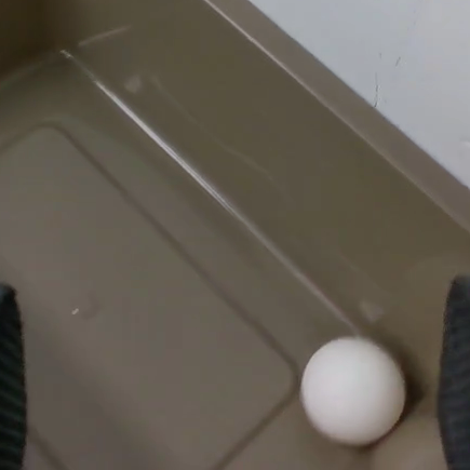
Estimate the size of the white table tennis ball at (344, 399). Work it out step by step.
Real size: about 4.1 cm
Edges: (316, 428), (389, 355)
Size in the image = sqrt((389 - 316)^2 + (428 - 355)^2) = 103 px
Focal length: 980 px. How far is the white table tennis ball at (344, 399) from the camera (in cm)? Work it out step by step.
Distance from the camera = focal length * real size / size in the image = 980 * 4.1 / 103 = 39.0 cm
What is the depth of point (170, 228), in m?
0.44
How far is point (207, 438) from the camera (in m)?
0.39
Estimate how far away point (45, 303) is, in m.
0.42
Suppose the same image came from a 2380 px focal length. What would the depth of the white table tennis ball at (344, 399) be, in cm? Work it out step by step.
Distance from the camera = focal length * real size / size in the image = 2380 * 4.1 / 103 = 94.7 cm
